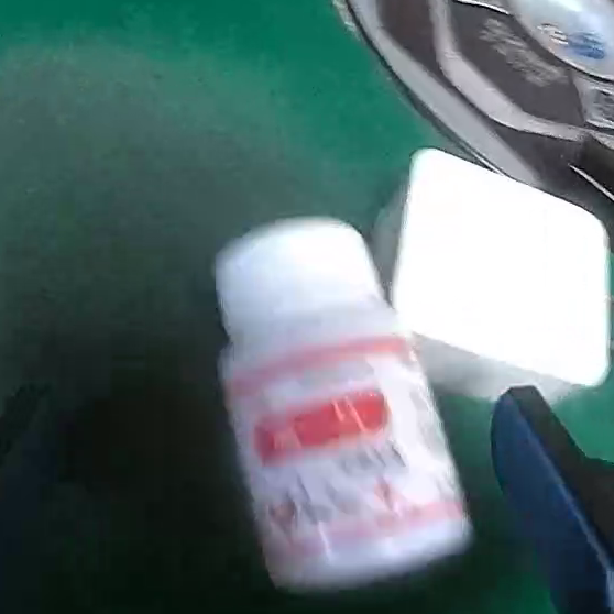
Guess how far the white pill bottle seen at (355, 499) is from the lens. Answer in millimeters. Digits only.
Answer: 84
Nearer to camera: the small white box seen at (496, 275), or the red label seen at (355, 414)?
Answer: red label
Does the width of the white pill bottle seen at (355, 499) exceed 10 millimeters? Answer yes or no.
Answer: yes
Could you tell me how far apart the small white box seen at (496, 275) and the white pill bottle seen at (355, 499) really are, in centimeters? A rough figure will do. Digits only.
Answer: 7
